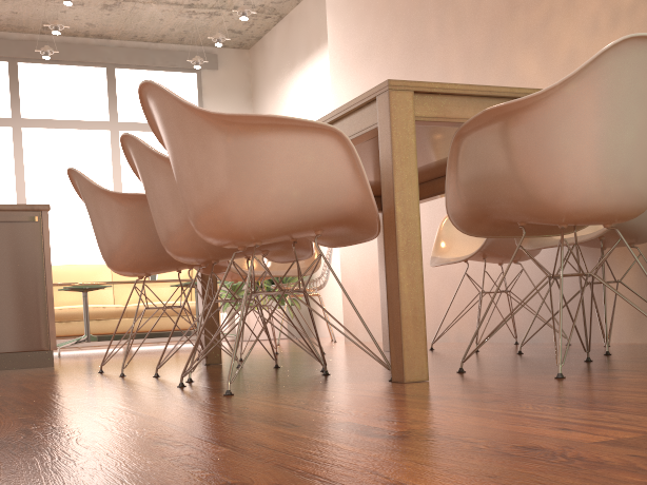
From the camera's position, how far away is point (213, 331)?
4325 millimetres

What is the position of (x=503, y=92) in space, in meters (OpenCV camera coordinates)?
(0.51, -0.42, 2.67)

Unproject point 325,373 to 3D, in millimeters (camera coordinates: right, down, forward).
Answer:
(5, 429, 3019)

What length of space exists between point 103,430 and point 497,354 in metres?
2.32

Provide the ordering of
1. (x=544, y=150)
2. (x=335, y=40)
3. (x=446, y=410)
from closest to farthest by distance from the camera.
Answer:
(x=446, y=410)
(x=544, y=150)
(x=335, y=40)

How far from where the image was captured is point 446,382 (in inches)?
95.3

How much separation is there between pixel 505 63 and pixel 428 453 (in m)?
4.15

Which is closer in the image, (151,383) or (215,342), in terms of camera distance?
(151,383)

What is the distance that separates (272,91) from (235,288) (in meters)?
2.28

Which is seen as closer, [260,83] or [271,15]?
[271,15]

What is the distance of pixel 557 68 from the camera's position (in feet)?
15.2

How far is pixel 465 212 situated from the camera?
109 inches

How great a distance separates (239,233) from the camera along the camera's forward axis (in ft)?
8.41

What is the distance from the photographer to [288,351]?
554 cm

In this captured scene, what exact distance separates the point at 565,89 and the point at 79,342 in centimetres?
581

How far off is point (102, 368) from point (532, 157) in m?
2.78

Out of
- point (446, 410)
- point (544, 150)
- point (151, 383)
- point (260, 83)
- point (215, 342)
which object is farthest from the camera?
point (260, 83)

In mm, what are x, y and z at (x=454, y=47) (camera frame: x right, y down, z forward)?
(770, -1127, 5554)

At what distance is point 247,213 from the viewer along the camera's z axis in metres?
2.52

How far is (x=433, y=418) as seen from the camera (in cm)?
161

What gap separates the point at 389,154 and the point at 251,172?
37 cm

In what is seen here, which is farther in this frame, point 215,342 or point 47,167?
point 47,167

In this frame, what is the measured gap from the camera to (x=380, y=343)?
6.22m
